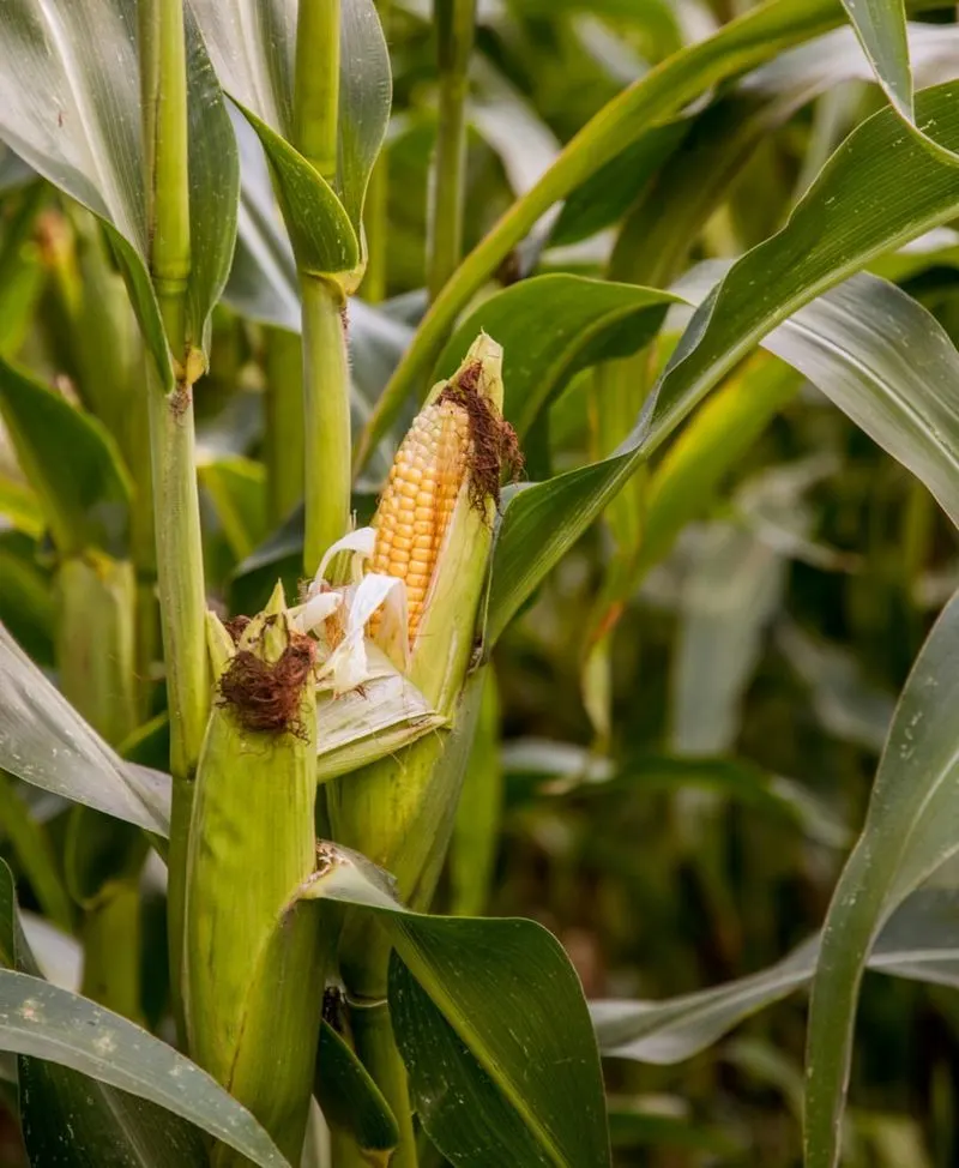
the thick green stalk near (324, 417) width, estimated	1.8 cm
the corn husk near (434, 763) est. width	5.7 cm
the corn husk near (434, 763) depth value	84.7 cm
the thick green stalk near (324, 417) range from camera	86.1 cm
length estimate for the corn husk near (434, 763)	27.3 cm
